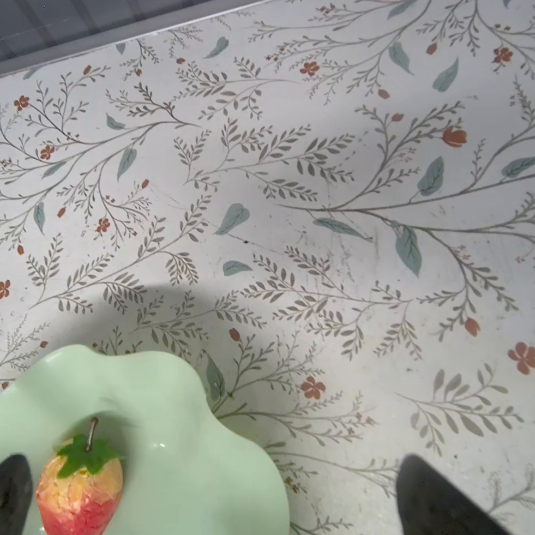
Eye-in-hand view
Query: Does the red strawberry lie on the left-hand or right-hand side of the gripper?
Result: left
Query: how far is the mint-green fruit bowl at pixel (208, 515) away from the gripper tips
Answer in inches. Digits only.
Result: 6.8
Query: The red strawberry — how far ahead of the fingertips along the approach axis? Answer in inches. Digits only.
Result: 2.9
